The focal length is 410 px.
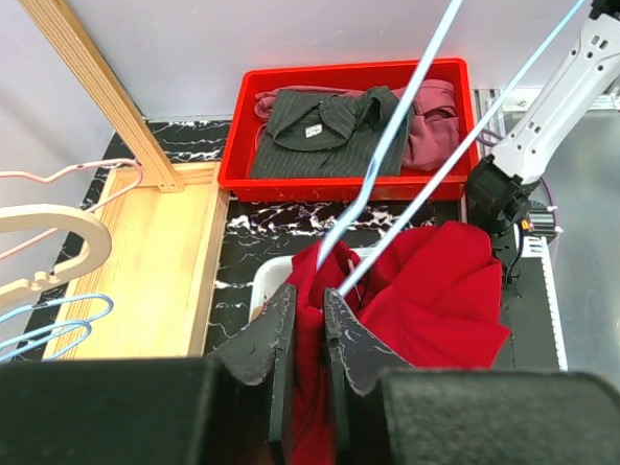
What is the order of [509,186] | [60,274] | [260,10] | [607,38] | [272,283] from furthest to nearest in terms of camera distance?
[260,10] → [272,283] → [509,186] → [607,38] → [60,274]

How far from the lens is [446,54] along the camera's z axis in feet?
2.54

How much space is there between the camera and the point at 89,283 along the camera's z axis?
0.71 metres

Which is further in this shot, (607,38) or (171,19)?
(171,19)

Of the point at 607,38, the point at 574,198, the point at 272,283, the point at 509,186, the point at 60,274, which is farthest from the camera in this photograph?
the point at 574,198

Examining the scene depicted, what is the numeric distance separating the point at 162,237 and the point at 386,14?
1.877 feet

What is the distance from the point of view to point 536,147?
49.8 centimetres

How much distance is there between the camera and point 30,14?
49.8 centimetres

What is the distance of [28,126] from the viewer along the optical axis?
723 mm

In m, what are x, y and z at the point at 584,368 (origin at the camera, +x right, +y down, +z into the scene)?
(0.377, 0.186, 0.540)

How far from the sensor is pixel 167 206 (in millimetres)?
797

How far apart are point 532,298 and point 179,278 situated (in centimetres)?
57.2

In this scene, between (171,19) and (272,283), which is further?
(171,19)

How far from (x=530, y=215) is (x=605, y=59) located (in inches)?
11.23

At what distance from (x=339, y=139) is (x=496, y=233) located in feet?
1.02

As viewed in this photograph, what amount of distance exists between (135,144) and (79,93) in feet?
0.86

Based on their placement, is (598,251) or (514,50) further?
(514,50)

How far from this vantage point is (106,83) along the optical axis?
583mm

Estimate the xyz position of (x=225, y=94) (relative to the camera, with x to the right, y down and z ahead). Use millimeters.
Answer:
(-189, -308, 920)

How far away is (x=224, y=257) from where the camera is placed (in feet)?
2.38

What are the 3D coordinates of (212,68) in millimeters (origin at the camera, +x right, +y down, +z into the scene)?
(-204, -344, 863)

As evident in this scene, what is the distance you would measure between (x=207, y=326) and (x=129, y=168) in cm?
36.4

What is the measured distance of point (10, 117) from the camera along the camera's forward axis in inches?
27.13
